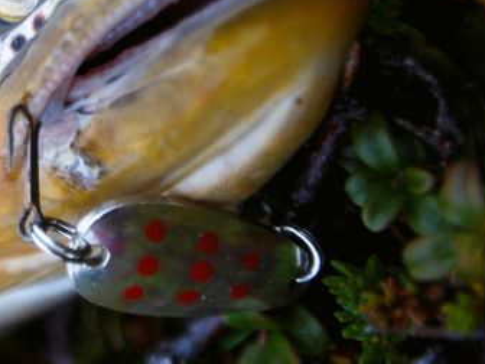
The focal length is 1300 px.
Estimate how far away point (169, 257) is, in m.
0.18
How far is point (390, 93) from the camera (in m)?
0.19
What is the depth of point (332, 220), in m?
0.19
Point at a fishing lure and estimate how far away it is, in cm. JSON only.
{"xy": [168, 252], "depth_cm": 17.8}
